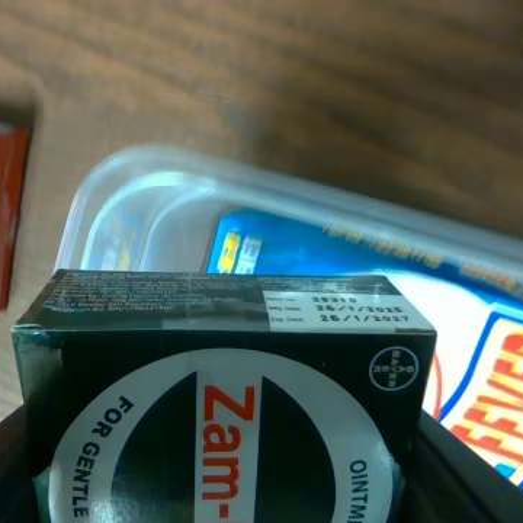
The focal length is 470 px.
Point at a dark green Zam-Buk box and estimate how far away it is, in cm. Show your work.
Location: (224, 387)
Endpoints: (24, 395), (420, 401)
Size in pixels = √((420 - 24)² + (401 - 395)²) = 396 px
Physical size ≈ 5.9 cm
Distance = focal length × physical size / size in pixels = 470 × 5.9 / 396 = 7.0 cm
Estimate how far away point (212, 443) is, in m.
0.071
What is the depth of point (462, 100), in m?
0.174
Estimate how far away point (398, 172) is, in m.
0.182
